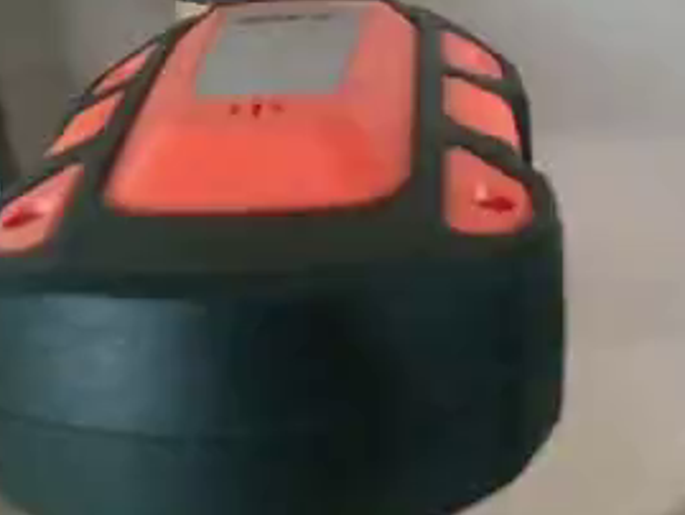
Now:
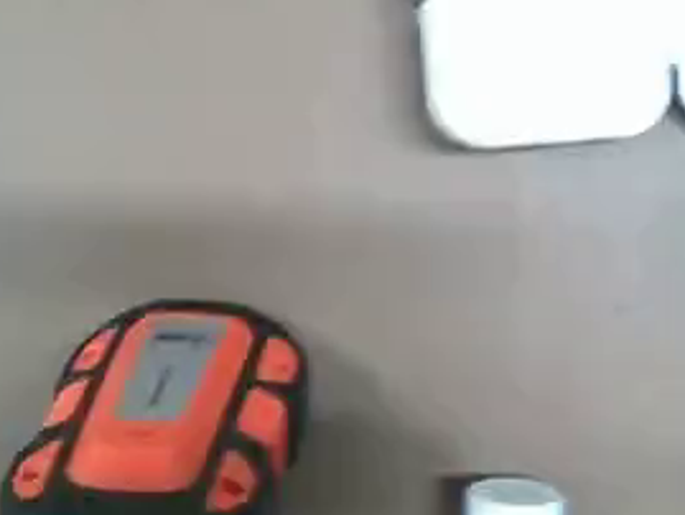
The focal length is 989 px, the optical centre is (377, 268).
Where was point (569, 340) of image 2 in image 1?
out of view
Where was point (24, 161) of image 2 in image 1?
out of view
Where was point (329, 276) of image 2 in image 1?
out of view
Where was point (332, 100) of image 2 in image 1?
out of view
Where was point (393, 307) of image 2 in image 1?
out of view
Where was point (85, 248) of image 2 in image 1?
out of view
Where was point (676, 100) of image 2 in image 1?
out of view
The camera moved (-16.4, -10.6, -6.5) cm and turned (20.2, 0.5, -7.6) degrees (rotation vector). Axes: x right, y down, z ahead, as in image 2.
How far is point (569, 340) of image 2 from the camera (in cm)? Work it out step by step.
Same point in image 1: out of view, so can't triangulate
Estimated depth ≈ 31.1 cm
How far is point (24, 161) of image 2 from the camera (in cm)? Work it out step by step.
Same point in image 1: out of view, so can't triangulate
Estimated depth ≈ 31.2 cm
